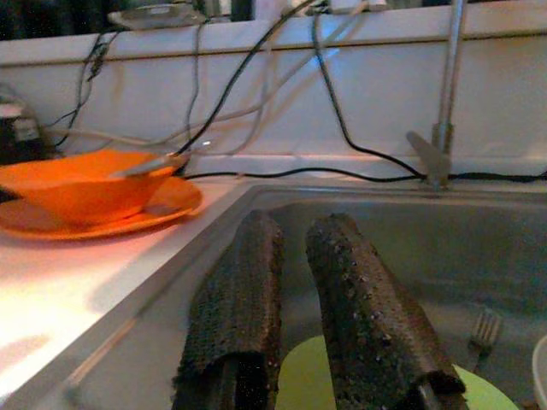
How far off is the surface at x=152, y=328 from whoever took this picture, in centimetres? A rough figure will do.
About 20 centimetres

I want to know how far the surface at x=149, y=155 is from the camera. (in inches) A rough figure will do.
About 19 inches

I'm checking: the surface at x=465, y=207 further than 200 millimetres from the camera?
Yes

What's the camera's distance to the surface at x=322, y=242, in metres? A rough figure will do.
About 0.09 metres

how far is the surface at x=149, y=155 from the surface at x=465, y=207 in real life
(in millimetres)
About 432 millimetres

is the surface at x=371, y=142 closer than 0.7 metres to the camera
Yes

